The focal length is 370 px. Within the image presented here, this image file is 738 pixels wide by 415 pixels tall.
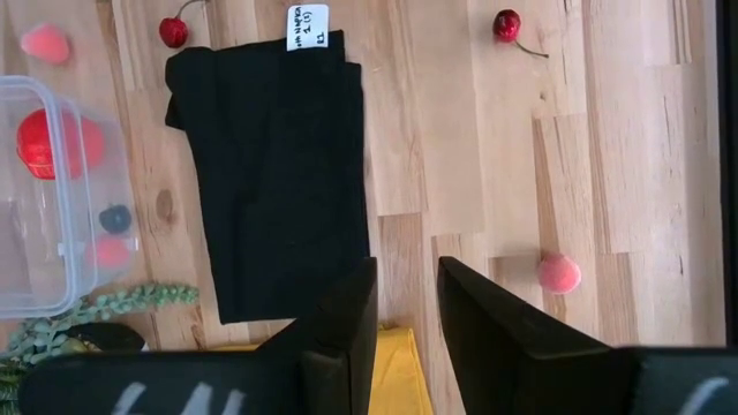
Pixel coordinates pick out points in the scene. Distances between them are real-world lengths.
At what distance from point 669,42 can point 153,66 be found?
1.408 feet

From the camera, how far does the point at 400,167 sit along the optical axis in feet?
1.047

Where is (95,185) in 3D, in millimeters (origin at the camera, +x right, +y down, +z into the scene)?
(-220, -19, 291)

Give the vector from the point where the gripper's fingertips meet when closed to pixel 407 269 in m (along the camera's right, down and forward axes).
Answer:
(0.017, 0.034, 0.218)

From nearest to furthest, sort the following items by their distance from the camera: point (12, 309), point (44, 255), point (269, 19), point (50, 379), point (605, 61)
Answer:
point (50, 379)
point (12, 309)
point (605, 61)
point (269, 19)
point (44, 255)

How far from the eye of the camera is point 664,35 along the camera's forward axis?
287 mm

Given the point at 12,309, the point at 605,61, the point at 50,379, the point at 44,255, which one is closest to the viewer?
the point at 50,379

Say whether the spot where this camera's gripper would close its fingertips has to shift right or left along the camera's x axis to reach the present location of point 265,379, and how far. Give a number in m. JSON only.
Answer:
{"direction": "left", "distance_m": 0.021}

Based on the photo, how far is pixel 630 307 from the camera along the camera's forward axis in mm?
310

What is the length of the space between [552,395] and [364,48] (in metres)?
0.309

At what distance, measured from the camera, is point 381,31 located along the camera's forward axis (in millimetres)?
310

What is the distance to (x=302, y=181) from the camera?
31.9 cm

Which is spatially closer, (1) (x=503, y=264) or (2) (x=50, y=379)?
(2) (x=50, y=379)

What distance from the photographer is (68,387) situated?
0.036 meters

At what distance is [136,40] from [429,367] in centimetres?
39.3

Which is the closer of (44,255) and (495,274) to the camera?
(495,274)

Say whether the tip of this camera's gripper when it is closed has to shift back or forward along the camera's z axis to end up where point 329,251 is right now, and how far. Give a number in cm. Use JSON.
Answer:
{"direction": "forward", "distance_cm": 21.1}

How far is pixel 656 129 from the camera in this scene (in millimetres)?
294

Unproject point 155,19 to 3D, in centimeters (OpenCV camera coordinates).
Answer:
(-19.6, -16.9, 33.0)

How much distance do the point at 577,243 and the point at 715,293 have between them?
0.116m

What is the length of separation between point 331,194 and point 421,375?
6.90 inches

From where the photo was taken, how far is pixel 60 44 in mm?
330

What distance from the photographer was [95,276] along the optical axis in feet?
0.902

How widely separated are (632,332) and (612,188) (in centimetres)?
12.3

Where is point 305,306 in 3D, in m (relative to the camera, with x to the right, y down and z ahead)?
(-0.061, 0.085, 0.326)

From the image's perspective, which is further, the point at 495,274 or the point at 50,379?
the point at 495,274

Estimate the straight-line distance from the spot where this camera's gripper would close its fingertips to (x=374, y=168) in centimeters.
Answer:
21.9
